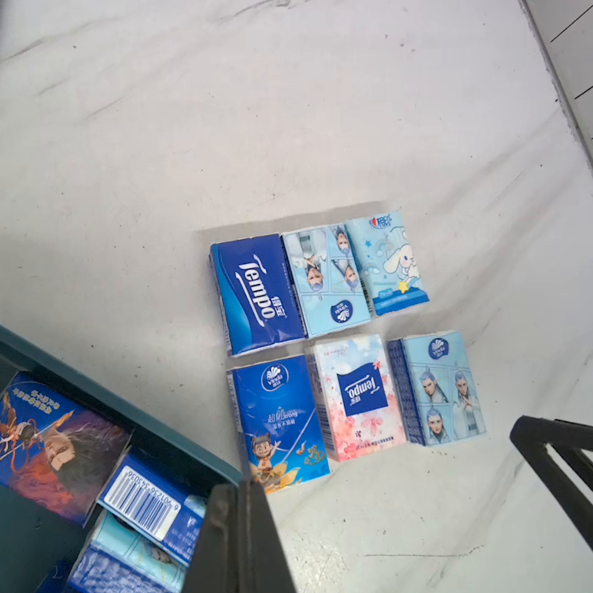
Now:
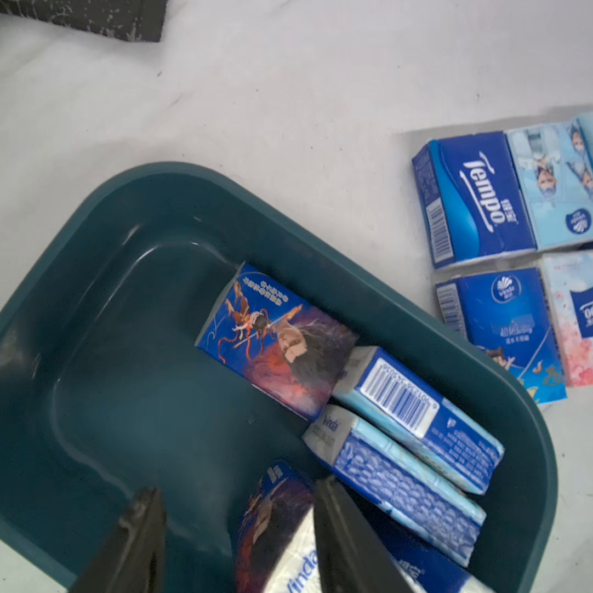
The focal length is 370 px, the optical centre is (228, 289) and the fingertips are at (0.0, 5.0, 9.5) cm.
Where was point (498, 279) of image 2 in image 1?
[267, 369]
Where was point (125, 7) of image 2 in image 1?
out of view
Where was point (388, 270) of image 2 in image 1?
[185, 359]
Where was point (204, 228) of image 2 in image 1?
out of view
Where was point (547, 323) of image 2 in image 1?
[313, 405]
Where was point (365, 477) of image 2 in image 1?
[101, 587]
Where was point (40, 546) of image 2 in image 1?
out of view
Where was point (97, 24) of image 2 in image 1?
out of view
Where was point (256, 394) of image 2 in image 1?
[24, 504]
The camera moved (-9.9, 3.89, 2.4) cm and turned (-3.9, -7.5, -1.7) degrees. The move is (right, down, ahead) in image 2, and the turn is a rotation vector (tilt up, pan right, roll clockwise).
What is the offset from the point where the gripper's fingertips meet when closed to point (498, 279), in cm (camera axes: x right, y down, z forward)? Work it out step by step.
In image 1: (267, 369)
Lens distortion: small
Corrected for the turn = (267, 369) rotated by (3.9, 7.5, 1.7) degrees = (314, 346)
Shift in x = 314 - 498 = -184 px
Pixels from centre = 314 - 228 = 86 px
Depth = (focal length · move right - pixels from centre · move ahead) / shift = (370 · (-9.9) - 86 · 2.4) / (-184) = (-3663 - 206.4) / (-184) = -3869.4 / (-184) = 21.0 cm
Right of the camera = (x - centre x) · depth / focal length = (498 - 228) · 21.0 / 370 = 15.3 cm
Down from the camera = (y - centre y) · depth / focal length = (279 - 289) · 21.0 / 370 = -0.6 cm
From the fingertips = (right, down, depth) - fingertips = (15.3, -0.6, 21.0) - (0.0, 5.0, 9.5) = (15.3, -5.6, 11.5) cm
Between the fingers? no
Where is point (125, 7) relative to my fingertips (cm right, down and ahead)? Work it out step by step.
In image 1: out of view, so can't triangulate
Estimated depth ≈ 23.1 cm
Right of the camera ≈ -6.5 cm
Down from the camera ≈ -16.5 cm
From the fingertips = (right, down, depth) - fingertips = (-6.5, -16.5, 23.1) - (0.0, 5.0, 9.5) = (-6.5, -21.5, 13.6) cm
Between the fingers? no
